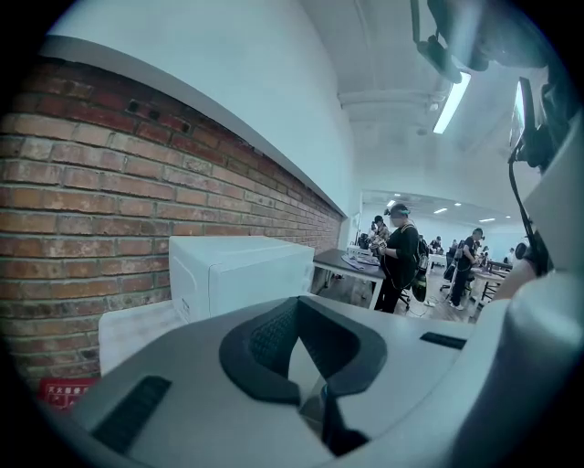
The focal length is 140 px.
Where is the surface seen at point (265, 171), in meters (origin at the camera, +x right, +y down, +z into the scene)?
(-0.161, -0.347, 0.735)

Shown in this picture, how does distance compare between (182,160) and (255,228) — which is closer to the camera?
(182,160)

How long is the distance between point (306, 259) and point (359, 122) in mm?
2891

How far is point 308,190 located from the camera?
127.9cm

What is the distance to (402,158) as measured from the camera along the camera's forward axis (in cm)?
228.4

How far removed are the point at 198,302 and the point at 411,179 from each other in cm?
361.9

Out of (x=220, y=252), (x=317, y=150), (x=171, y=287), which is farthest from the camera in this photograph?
(x=317, y=150)

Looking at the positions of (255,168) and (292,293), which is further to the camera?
(255,168)

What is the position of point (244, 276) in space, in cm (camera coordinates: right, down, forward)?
(-9.7, 8.7, 25.5)

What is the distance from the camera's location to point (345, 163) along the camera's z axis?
1871 mm

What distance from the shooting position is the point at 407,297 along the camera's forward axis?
2069 millimetres

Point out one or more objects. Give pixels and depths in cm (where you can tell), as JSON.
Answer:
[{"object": "brick wall", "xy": [92, 182]}, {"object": "white appliance", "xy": [238, 270], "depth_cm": 24.1}]

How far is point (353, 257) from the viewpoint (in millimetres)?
1818

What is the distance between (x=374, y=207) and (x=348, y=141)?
9.079 feet

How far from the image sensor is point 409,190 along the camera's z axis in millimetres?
2336

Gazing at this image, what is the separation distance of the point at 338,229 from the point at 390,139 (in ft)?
7.660

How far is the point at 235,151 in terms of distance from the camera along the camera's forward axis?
547 mm

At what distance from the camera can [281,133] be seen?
1.899 feet
